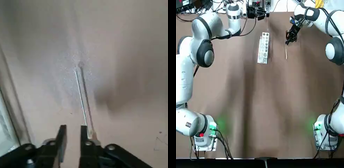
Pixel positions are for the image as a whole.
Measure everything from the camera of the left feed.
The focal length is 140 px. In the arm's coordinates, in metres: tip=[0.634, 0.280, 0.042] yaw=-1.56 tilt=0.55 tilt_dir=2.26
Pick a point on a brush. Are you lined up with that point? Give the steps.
Brush: pixel (82, 95)
Going straight down, the gripper lands at: (87, 113)
Error right in the picture ≈ -0.008 m
Error up in the picture ≈ 0.028 m
Picture right, in the arm's axes = (cos(yaw), sin(yaw)) = (cos(-1.56), sin(-1.56)) = (0.011, -1.000)
Picture up, in the arm's axes = (-sin(yaw), cos(yaw)) = (1.000, 0.011)
Move = error right × picture right + error up × picture up = -0.008 × (0.011, -1.000) + 0.028 × (1.000, 0.011) = (0.028, 0.008) m
Goal = tip + move = (0.634, 0.280) + (0.028, 0.008) = (0.662, 0.288) m
Distance to move = √(0.028² + 0.008²) = 0.029 m
Lined up (within 0.02 m)? 0.029 ≥ 0.02, so no
